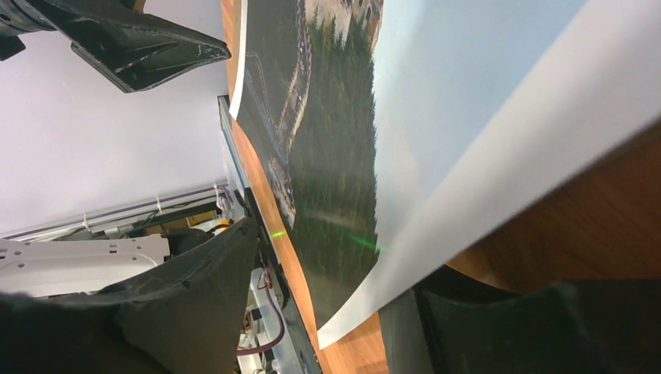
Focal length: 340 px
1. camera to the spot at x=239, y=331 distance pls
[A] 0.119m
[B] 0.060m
[A]
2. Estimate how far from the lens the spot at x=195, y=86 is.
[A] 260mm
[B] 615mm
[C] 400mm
[B]
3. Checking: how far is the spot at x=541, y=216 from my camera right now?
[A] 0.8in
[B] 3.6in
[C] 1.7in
[B]
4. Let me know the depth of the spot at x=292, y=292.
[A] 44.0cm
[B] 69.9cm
[A]
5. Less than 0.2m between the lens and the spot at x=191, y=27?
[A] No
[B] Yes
[A]
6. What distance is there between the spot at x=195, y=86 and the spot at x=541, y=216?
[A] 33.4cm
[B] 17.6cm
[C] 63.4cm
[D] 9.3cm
[C]
